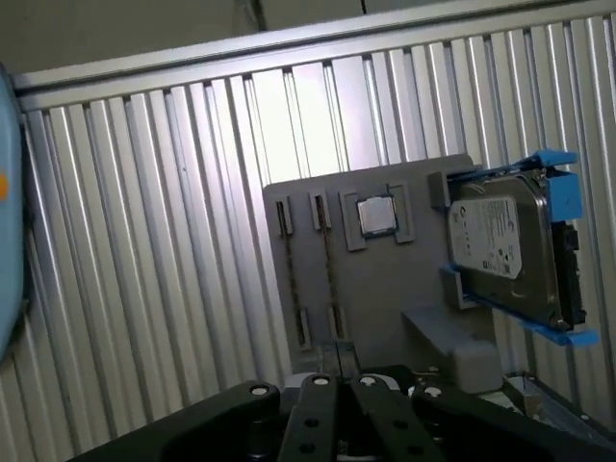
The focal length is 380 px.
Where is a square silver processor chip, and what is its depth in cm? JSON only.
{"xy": [377, 211], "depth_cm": 35.6}
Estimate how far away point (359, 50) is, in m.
0.36
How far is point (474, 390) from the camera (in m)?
0.24
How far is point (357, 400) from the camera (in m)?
0.10
